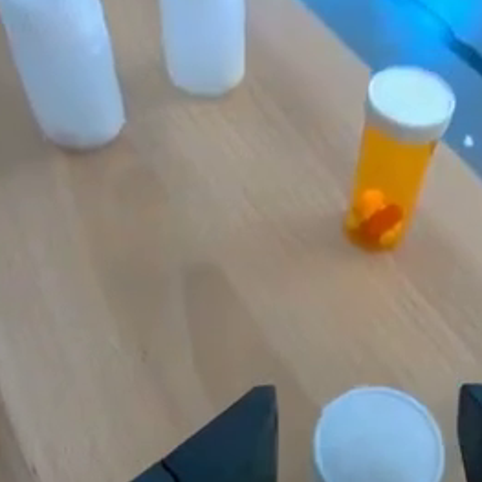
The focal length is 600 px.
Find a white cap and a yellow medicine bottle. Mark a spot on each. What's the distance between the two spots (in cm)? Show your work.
White cap: pixel (376, 433), depth: about 11.8 cm
Yellow medicine bottle: pixel (409, 94), depth: about 17.5 cm
Gap in the image plane: about 8.9 cm
Depth gap = 17.5 - 11.8 = 5.7 cm
Distance = sqrt(gap in the image plane^2 + depth gap^2) = sqrt(8.9^2 + 5.7^2) = 10.6 cm
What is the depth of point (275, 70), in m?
0.269
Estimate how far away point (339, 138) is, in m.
0.251
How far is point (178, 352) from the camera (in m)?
0.192
